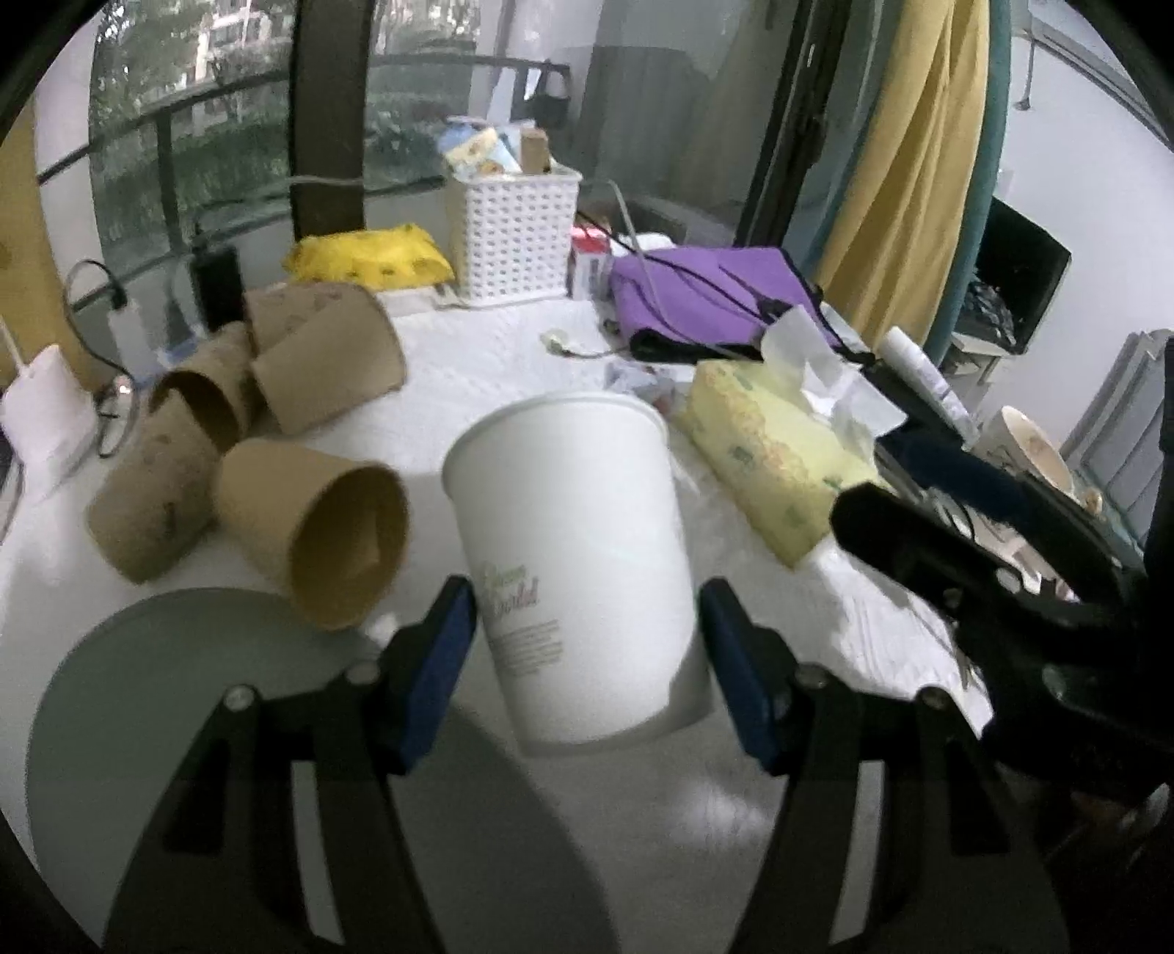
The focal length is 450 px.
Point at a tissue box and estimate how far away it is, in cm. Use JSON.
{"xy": [780, 461], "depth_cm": 21.8}
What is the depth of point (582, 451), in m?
0.097
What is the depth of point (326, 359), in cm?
21.0
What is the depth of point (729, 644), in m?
0.088
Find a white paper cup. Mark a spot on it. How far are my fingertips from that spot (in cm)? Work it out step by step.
Where the fingertips would meet: pixel (583, 594), depth ≈ 13.1 cm
White paper cup: pixel (560, 485), depth ≈ 9.5 cm
Forward = object depth − fingertip depth = 9.5 − 13.1 = -3.6 cm
Right of the fingertips ≈ -0.5 cm
Down from the fingertips ≈ -3.3 cm
Total distance = √(forward² + right² + down²) = √((-3.6)² + (-0.5)² + (-3.3)²) = 4.9 cm
